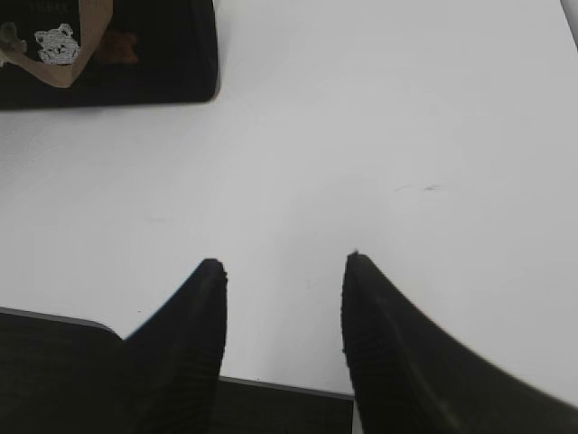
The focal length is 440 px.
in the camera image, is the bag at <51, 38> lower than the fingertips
No.
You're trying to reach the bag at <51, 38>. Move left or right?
Left.
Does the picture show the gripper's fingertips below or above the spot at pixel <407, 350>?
Above.
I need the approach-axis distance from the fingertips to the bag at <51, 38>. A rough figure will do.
12 inches.
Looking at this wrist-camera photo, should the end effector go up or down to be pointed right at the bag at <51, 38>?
Up.
